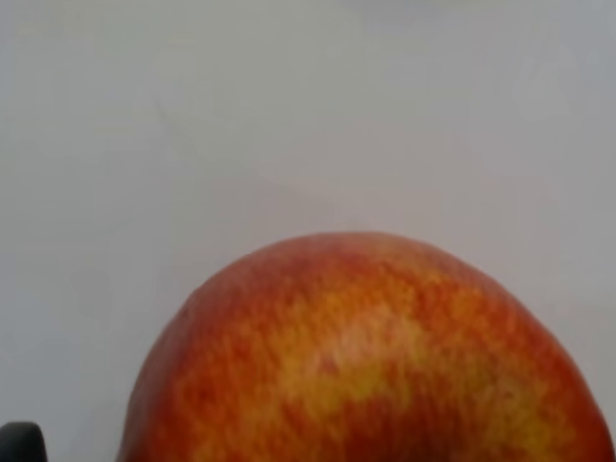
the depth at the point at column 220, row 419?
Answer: about 3.6 inches
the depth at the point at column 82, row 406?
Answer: about 6.4 inches
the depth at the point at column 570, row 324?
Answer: about 6.5 inches
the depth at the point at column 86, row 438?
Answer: about 6.5 inches
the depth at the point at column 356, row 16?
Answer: about 5.9 inches
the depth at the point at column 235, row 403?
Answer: about 3.6 inches
